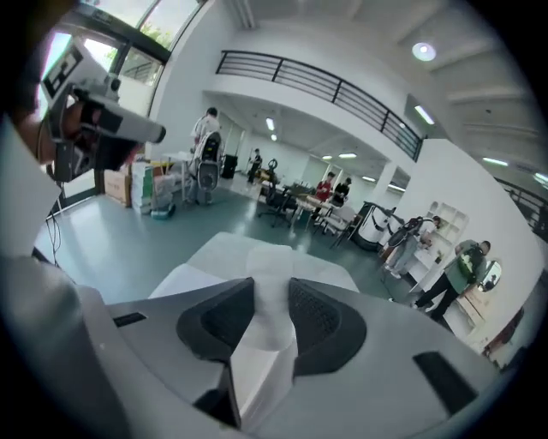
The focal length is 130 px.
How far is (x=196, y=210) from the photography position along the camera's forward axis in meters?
1.83

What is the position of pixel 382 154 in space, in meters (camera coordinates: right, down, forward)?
(2.575, -1.475, 2.395)

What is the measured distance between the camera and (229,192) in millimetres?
3019

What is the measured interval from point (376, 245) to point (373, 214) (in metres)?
0.80

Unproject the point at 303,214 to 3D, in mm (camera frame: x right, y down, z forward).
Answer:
(594, -32, 2635)

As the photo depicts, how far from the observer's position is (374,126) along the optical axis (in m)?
2.27

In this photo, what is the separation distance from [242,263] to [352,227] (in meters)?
3.03

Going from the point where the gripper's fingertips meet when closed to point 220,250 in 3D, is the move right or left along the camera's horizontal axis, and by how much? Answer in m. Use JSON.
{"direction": "left", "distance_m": 0.182}

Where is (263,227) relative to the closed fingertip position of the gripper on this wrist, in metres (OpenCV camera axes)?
(-0.179, 0.130, 1.961)

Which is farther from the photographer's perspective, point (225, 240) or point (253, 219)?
point (253, 219)

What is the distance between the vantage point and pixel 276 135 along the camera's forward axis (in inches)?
175.78

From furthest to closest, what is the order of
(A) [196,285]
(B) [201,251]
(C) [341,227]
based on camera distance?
(C) [341,227] > (B) [201,251] > (A) [196,285]

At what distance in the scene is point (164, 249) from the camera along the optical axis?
1.02 meters

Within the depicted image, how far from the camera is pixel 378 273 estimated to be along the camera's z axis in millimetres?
1868

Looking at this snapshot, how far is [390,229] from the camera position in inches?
96.12

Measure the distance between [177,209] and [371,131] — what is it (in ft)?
13.38

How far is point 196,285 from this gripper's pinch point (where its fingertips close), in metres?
0.29

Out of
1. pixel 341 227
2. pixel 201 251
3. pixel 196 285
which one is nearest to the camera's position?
pixel 196 285

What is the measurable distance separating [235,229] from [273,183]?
0.92 metres

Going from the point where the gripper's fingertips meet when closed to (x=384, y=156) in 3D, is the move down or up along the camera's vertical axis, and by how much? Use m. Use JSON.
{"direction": "up", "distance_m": 1.501}

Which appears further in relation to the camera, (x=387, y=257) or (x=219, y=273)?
(x=387, y=257)

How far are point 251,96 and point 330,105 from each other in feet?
5.48

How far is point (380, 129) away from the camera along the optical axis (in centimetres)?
227.8

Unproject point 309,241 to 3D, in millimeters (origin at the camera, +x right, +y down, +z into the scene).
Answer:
(591, 427, 2136)

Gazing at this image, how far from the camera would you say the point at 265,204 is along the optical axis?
3.03m

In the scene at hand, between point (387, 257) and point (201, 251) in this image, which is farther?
point (387, 257)

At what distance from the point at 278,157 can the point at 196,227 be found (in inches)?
169.11
